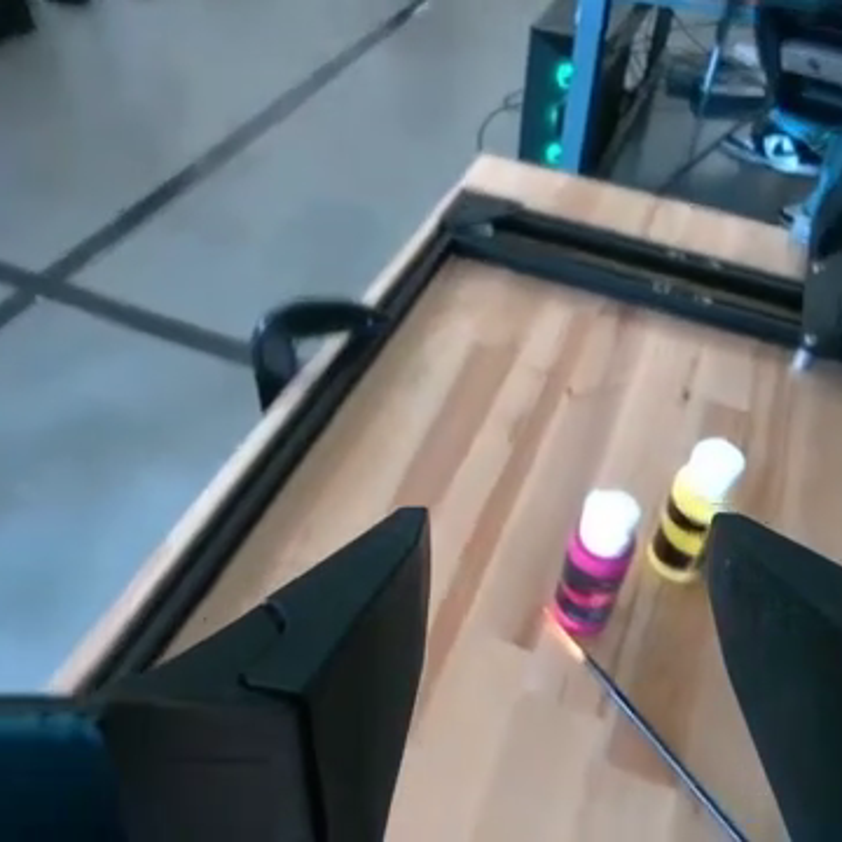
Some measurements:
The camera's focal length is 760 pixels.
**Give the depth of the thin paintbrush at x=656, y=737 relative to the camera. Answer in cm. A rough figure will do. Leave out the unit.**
39

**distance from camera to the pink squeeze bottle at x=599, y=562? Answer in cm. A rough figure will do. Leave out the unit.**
38

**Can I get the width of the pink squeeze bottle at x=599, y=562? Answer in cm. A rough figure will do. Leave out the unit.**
3

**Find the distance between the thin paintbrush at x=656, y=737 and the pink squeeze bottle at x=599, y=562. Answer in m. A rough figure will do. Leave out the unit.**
0.10

